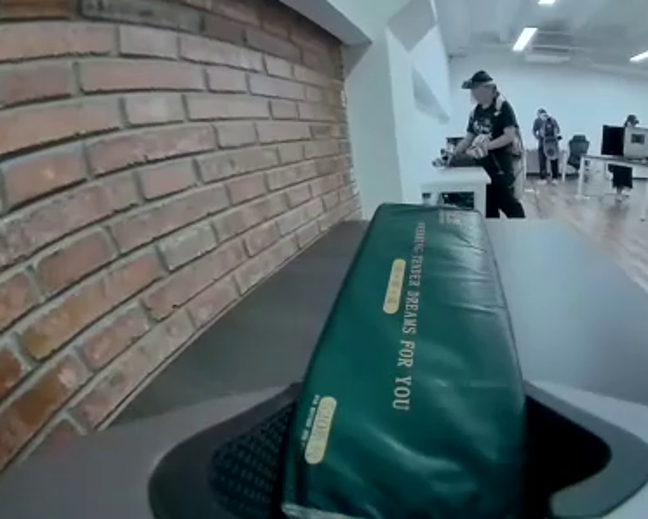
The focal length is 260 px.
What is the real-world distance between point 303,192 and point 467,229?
0.67 metres

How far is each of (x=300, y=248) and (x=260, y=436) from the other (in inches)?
26.61

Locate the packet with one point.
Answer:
(415, 363)

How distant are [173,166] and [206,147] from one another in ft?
0.26

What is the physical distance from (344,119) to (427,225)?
0.95m

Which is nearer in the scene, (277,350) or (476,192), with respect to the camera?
(277,350)

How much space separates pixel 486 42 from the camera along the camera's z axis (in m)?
3.31

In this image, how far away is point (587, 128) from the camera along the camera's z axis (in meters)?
2.93

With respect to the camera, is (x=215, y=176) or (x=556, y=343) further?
(x=215, y=176)

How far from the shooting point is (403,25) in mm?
814

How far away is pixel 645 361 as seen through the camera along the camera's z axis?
0.15 metres

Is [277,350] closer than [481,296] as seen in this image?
No

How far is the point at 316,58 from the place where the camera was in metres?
0.75

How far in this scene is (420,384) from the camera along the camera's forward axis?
8.2 cm

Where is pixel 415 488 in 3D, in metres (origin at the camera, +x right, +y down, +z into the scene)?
(0.021, 0.066, 0.057)

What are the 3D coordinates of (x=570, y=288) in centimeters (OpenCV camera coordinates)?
(42.9, 5.2, 33.0)

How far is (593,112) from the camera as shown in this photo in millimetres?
2769

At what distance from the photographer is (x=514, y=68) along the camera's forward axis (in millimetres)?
3283
